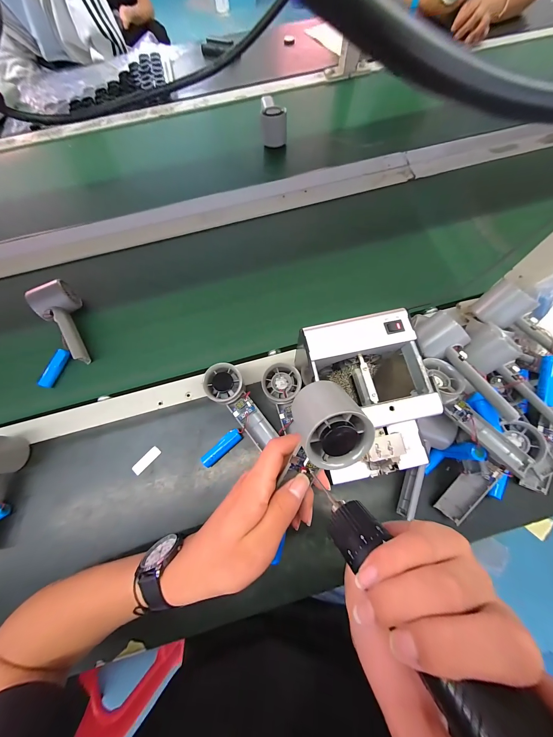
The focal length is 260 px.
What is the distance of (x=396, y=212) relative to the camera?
0.519 m

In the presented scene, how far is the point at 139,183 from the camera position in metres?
1.275

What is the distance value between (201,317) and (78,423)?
0.903 feet

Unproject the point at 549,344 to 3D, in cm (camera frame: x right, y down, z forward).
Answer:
(36.4, -3.2, 35.2)

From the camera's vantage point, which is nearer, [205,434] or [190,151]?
[205,434]

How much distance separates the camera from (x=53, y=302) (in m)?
0.444

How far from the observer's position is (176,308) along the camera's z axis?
1.703 feet

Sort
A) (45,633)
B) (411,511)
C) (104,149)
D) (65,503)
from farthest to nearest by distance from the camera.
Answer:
(104,149) → (65,503) → (411,511) → (45,633)

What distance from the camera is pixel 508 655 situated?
108 millimetres

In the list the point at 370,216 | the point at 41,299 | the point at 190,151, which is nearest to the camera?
the point at 41,299

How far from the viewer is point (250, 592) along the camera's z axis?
1.119 ft

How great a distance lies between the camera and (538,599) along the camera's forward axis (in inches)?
38.67

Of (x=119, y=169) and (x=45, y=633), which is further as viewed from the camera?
(x=119, y=169)

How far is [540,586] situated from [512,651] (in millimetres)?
1436

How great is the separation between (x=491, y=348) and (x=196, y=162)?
1509 mm

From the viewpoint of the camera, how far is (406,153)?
586mm

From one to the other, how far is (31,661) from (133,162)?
1591 mm

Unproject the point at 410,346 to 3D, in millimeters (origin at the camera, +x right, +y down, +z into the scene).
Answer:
(153, -25, 301)

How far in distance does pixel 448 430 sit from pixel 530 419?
13.5 cm

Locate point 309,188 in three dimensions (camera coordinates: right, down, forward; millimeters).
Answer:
(72, -387, 566)

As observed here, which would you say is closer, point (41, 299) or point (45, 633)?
point (45, 633)

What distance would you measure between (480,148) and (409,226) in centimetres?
31.4

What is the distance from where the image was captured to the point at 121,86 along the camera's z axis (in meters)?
0.678
